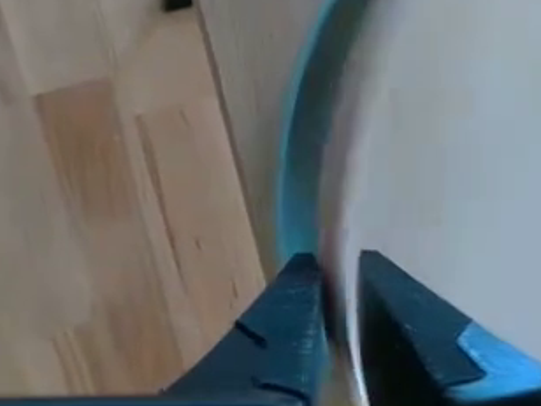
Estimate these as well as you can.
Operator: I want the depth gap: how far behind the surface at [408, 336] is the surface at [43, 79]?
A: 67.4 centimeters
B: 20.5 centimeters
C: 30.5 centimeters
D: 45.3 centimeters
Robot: B
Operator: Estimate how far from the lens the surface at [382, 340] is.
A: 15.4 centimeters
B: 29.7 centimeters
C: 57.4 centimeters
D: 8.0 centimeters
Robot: D
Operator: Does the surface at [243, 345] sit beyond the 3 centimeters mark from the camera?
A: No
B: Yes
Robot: B
